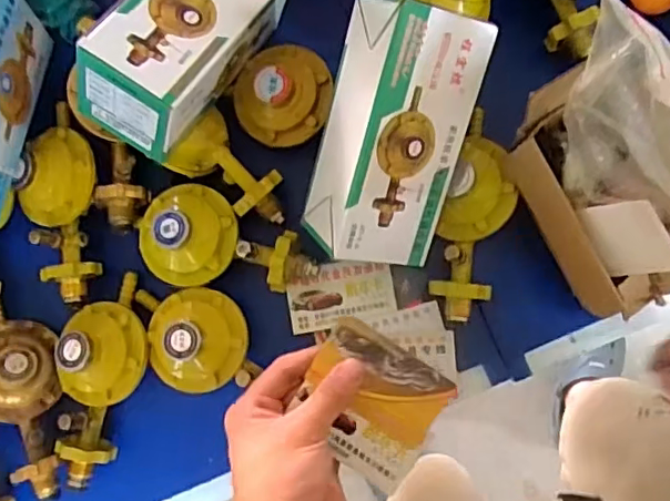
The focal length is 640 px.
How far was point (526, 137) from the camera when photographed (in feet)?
1.489

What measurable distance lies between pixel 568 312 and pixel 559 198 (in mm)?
104

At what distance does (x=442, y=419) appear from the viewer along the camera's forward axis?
120.0 centimetres

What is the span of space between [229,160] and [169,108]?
0.106 metres

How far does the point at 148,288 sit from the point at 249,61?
21.0 cm

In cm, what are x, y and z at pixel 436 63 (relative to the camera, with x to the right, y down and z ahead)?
(6.7, -12.4, 42.4)

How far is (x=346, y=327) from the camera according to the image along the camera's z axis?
16.19 inches

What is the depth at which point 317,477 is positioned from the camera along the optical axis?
0.378m

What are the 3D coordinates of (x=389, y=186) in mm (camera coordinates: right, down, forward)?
(38, -45, 447)

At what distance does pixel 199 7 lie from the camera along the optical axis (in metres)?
0.455

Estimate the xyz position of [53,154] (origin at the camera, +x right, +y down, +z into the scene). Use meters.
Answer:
(-0.224, -0.076, 0.510)

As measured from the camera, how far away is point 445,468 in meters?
0.793

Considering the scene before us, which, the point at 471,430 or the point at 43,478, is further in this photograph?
the point at 471,430

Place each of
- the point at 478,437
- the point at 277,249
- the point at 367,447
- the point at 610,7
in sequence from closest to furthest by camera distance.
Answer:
the point at 610,7
the point at 367,447
the point at 277,249
the point at 478,437

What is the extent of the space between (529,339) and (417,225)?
0.468 feet

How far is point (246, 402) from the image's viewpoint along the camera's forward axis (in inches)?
16.23

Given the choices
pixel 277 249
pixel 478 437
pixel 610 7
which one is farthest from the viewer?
pixel 478 437

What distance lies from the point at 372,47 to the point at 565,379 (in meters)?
0.893

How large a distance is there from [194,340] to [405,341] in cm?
16.9

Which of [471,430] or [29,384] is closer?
[29,384]

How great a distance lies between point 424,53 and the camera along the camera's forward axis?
0.419 m

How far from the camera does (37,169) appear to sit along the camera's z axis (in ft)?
1.664

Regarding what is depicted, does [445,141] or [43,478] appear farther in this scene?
[43,478]
